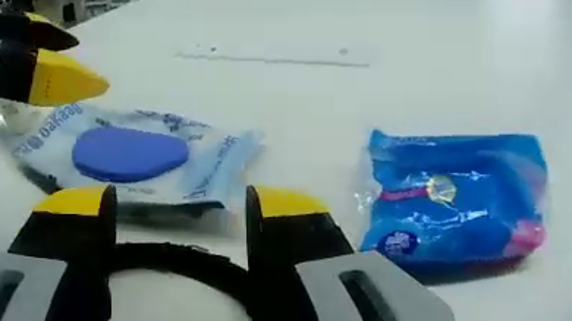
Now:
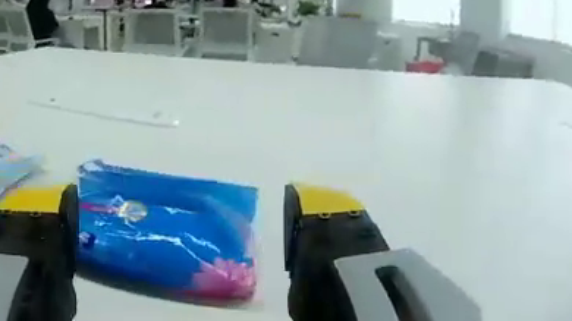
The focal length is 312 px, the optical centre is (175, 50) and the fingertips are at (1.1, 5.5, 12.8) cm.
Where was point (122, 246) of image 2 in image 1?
[446, 238]
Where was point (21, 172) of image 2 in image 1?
[243, 156]
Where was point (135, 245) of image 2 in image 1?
[455, 231]
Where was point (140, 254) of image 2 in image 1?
[460, 240]
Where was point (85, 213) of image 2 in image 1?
[389, 206]
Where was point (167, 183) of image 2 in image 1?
[465, 146]
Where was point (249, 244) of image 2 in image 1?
[543, 197]
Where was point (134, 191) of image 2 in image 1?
[430, 162]
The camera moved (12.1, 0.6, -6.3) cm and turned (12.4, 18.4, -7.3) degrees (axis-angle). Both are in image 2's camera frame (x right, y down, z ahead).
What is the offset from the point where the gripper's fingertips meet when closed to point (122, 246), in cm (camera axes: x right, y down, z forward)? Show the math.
In image 1: (446, 238)
Lens distortion: too large to triangulate
Estimated depth ≈ 16.2 cm
Right of the camera ≈ -3.3 cm
Down from the camera ≈ 12.1 cm
Offset = (right, down, depth) − fingertips = (-3.3, 12.1, 16.2) − (1.1, 5.5, 12.8) = (-4.4, 6.6, 3.4) cm
Between the fingers? no
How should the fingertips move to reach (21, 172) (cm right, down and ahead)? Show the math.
In image 1: (243, 156)
Lens distortion: too large to triangulate
Estimated depth ≈ 26.2 cm
Right of the camera ≈ -15.2 cm
Down from the camera ≈ 12.0 cm
Offset = (right, down, depth) − fingertips = (-15.2, 12.0, 26.2) − (1.1, 5.5, 12.8) = (-16.3, 6.5, 13.4) cm
Between the fingers? no
